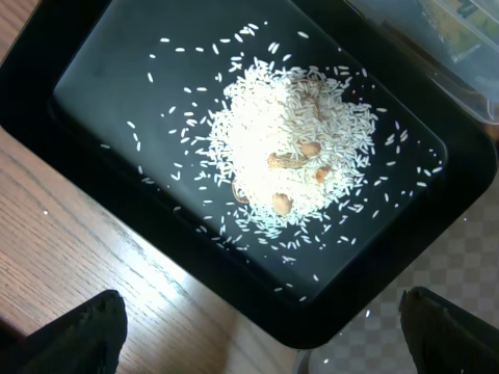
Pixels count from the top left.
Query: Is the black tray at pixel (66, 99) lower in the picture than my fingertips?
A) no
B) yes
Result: A
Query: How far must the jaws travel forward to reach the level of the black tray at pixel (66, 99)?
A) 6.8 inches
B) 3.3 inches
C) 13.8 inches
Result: A
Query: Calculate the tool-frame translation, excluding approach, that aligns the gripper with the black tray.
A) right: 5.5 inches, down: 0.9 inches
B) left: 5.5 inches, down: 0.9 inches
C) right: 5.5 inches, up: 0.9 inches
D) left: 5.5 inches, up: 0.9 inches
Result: D
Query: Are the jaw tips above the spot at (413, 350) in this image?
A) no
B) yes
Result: B
